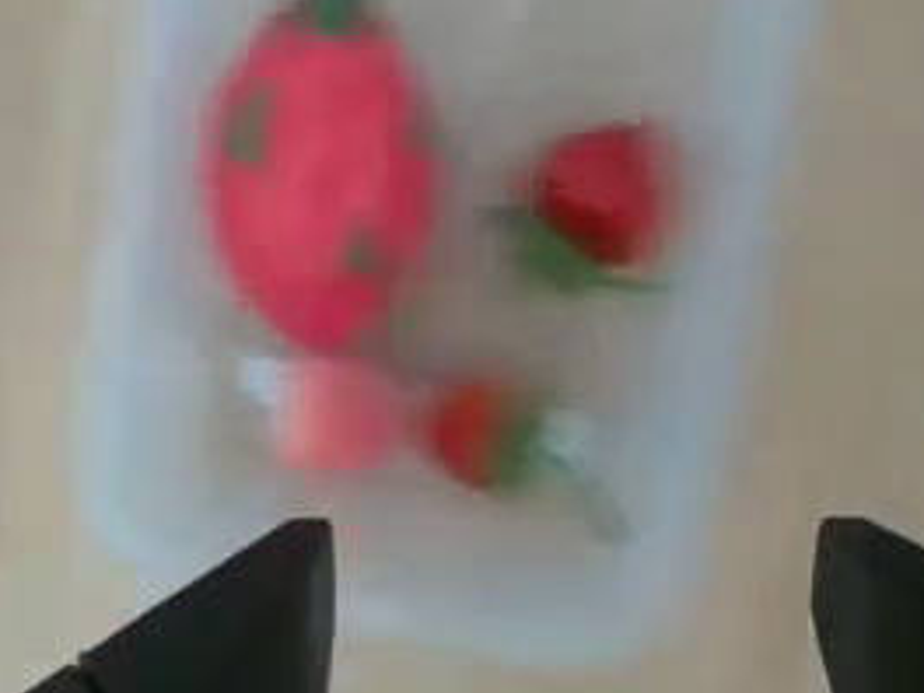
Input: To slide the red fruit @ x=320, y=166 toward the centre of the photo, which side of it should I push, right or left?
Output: Left.
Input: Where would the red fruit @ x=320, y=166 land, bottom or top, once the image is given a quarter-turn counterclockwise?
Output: Bottom.
